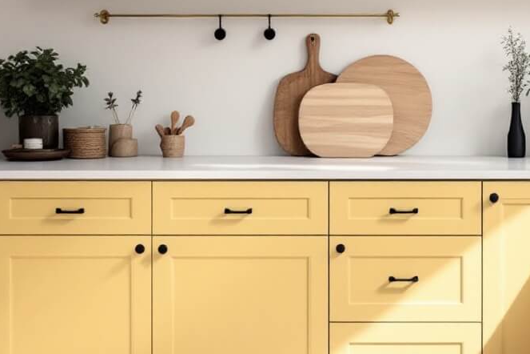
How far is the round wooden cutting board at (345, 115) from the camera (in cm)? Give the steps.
Edges: (297, 120), (393, 120)
True size ≈ 36.7 cm
Size in pixels = 393 - 297 = 96 px
Focal length ≈ 1130 px
Depth = focal length * true size / size in pixels = 1130 * 36.7 / 96 = 432.0 cm
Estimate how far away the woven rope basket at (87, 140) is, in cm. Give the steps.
Edges: (62, 142), (107, 142)
True size ≈ 16.8 cm
Size in pixels = 107 - 62 = 45 px
Depth = focal length * true size / size in pixels = 1130 * 16.8 / 45 = 421.9 cm
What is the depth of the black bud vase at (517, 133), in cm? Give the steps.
Edges: (516, 101), (516, 159)
True size ≈ 21.9 cm
Size in pixels = 159 - 101 = 58 px
Depth = focal length * true size / size in pixels = 1130 * 21.9 / 58 = 426.7 cm
